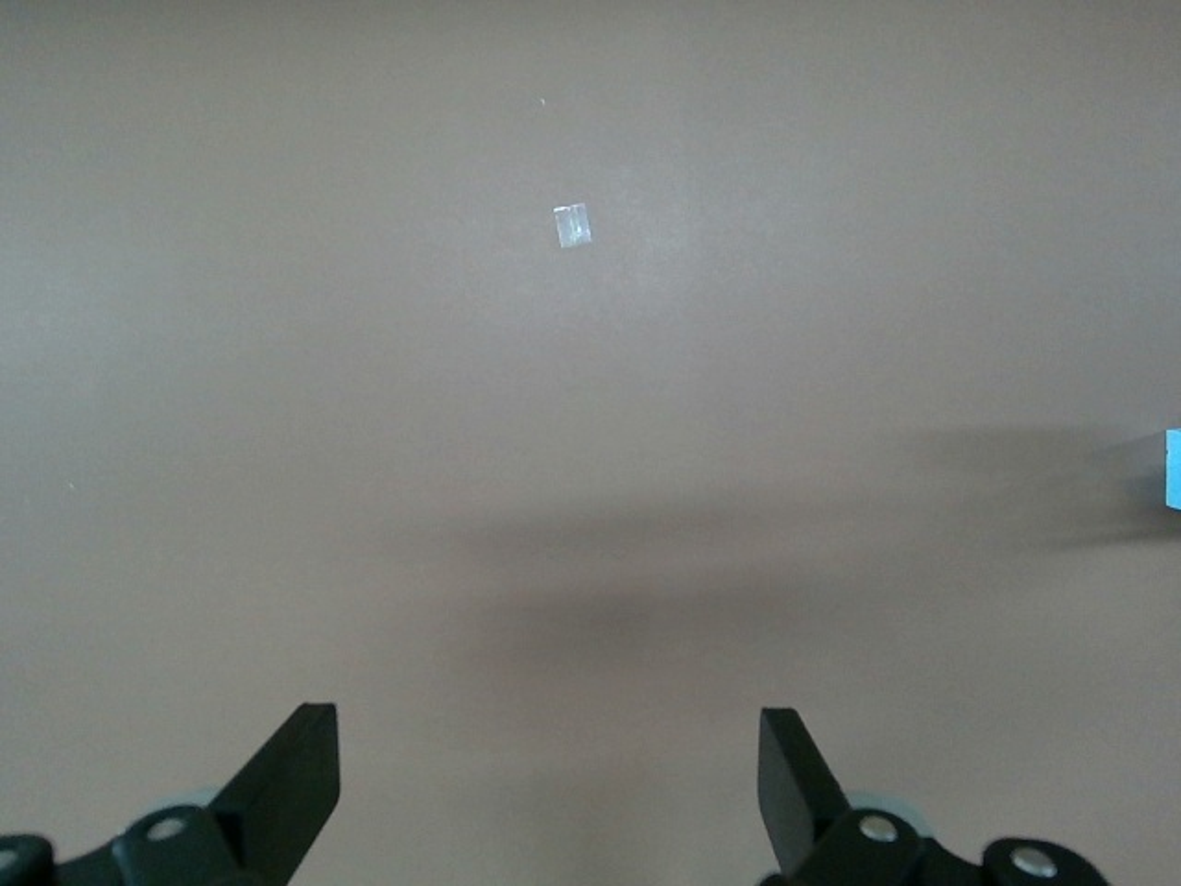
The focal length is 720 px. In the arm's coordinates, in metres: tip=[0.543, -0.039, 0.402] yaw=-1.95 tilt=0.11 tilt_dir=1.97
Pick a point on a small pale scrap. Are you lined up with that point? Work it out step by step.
Small pale scrap: at (572, 220)
Spot straight below the gripper: (623, 444)
Error right in the image ≈ -0.037 m
Error up in the image ≈ 0.173 m
Image right, in the arm's axes = (cos(yaw), sin(yaw)) = (cos(-1.95), sin(-1.95)) = (-0.370, -0.929)
Image up, in the arm's axes = (-sin(yaw), cos(yaw)) = (0.929, -0.370)
Move = error right × image right + error up × image up = -0.037 × (-0.370, -0.929) + 0.173 × (0.929, -0.370) = (0.174, -0.030) m
Goal = tip + move = (0.543, -0.039) + (0.174, -0.030) = (0.717, -0.069) m
Length of the move = √(0.174² + (-0.030)²) = 0.177 m
Lined up (within 0.02 m)? 0.177 ≥ 0.02, so no
